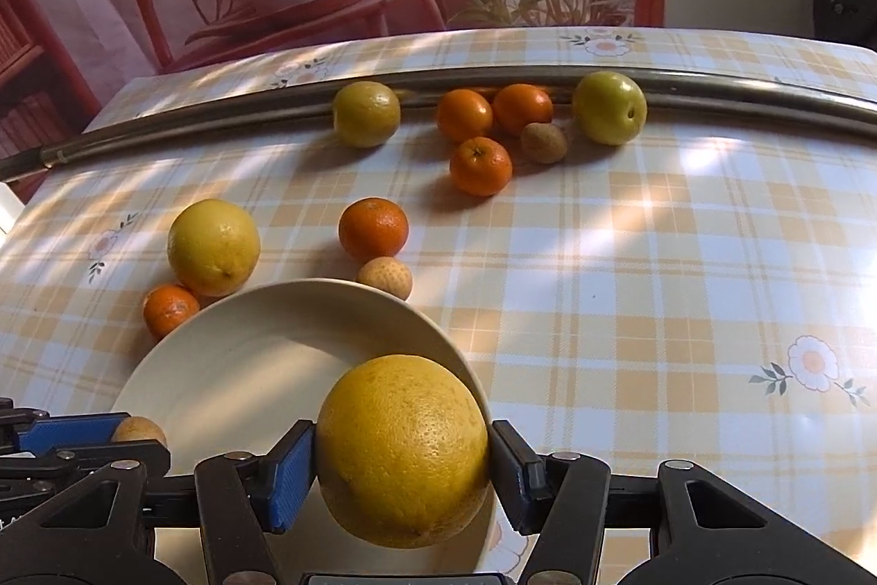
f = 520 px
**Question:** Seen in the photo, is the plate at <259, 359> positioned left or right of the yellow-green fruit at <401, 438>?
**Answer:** left

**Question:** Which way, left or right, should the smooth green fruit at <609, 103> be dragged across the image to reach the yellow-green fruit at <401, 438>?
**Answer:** left

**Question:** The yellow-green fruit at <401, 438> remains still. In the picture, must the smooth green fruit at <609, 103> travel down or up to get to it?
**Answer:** down

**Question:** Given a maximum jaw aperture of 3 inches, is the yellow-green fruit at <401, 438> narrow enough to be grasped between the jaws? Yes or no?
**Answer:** yes

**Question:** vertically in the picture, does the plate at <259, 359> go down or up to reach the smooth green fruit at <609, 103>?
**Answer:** up

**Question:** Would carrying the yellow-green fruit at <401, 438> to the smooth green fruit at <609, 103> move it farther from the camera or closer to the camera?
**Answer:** farther

